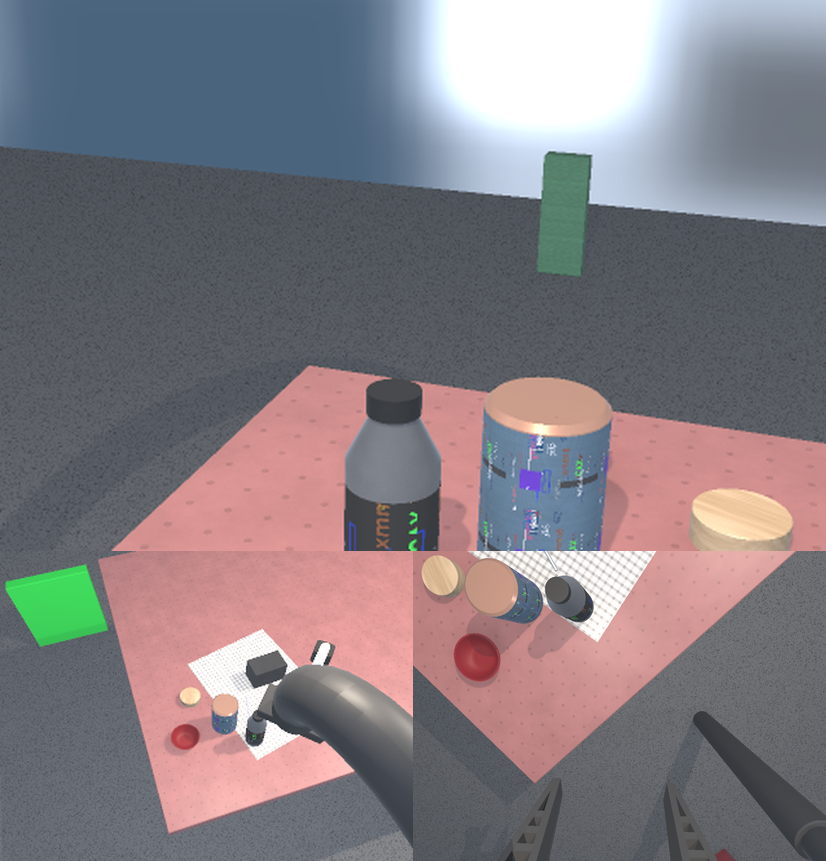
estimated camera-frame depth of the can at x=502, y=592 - 35.4 cm
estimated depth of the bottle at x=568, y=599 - 34.2 cm
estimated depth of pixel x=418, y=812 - 159.8 cm
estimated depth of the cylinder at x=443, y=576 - 44.0 cm
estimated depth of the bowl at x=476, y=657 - 48.2 cm
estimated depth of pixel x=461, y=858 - 165.1 cm
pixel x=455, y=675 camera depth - 49.6 cm
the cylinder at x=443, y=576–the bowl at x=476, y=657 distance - 13.7 cm
